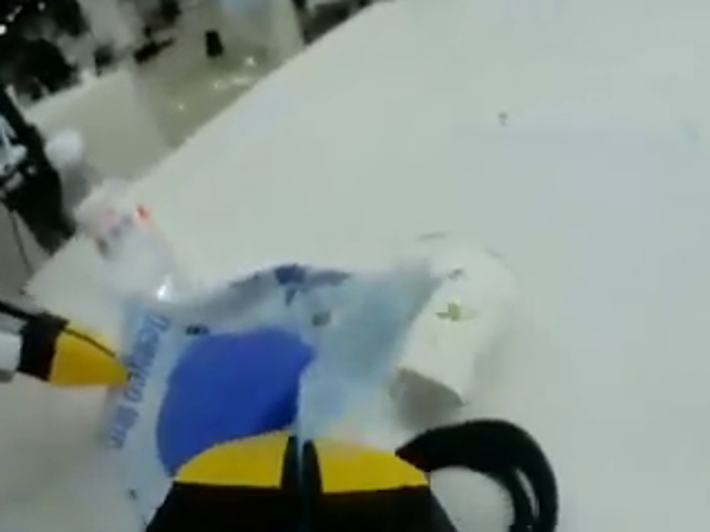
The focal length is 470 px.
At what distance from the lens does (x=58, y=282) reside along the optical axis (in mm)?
518

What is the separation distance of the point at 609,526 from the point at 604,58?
20.61 inches

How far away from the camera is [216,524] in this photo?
6.9 cm

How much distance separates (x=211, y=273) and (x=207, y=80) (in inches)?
172.11

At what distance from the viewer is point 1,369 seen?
18.8 centimetres

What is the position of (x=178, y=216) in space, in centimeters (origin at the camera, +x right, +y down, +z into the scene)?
(-21.0, -5.9, 53.2)

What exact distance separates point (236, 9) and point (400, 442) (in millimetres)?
2900

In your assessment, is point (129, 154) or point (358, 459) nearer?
point (358, 459)

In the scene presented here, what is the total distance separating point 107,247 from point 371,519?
365 millimetres

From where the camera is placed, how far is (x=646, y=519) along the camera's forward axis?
0.168 metres

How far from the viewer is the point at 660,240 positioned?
0.281m

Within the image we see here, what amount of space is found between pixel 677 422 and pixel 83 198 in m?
0.442

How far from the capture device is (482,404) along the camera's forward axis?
250 millimetres

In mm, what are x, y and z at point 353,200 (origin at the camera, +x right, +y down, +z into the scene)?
(-1, -61, 436)

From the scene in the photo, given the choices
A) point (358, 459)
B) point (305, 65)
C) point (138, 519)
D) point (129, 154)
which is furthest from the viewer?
point (129, 154)

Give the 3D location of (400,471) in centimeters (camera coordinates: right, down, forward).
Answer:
(1.0, 4.4, 9.3)

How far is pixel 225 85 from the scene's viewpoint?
3.870 meters

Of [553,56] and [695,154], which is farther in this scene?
[553,56]

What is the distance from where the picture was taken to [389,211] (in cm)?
40.5

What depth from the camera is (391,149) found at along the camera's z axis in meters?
0.482

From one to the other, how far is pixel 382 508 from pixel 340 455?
0.022 metres

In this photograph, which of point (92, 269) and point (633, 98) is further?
point (92, 269)

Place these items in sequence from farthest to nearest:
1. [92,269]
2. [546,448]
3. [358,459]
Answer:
[92,269], [546,448], [358,459]
